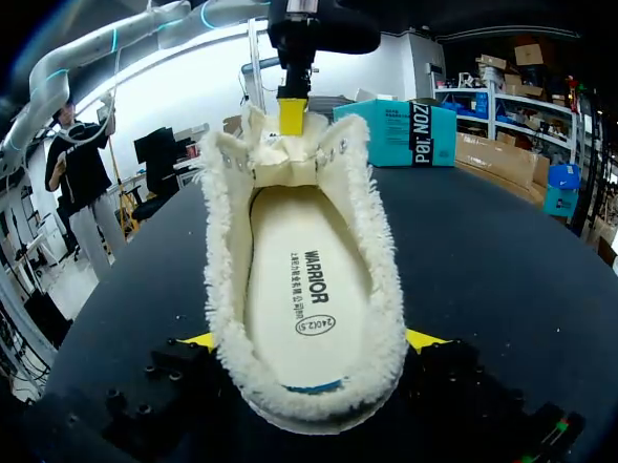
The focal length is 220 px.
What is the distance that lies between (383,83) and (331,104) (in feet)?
3.353

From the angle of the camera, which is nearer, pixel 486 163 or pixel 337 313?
pixel 337 313

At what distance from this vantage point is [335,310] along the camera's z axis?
95 mm

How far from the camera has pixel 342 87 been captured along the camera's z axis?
2803mm

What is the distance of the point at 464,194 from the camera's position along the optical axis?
0.927 feet

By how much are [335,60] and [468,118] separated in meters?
2.086

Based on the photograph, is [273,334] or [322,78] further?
[322,78]

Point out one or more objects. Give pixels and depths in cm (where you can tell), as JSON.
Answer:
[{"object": "pale insole", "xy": [303, 283], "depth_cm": 11.2}, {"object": "shoe tongue", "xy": [282, 163]}]

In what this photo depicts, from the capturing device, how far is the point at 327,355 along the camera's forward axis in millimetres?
72

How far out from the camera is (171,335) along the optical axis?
0.112 meters

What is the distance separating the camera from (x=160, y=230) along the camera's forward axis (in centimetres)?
27.0

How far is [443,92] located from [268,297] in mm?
3977

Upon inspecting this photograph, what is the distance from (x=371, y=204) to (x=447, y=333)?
0.279 feet

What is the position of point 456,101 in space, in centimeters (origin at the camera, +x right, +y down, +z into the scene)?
(217.7, -200.0, 231.2)

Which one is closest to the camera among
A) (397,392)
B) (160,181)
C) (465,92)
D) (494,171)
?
(397,392)

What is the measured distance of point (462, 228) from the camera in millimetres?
194

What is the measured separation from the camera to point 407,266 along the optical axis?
15.3 centimetres

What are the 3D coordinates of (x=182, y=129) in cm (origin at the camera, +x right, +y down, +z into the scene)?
(-190.9, -157.1, 267.6)
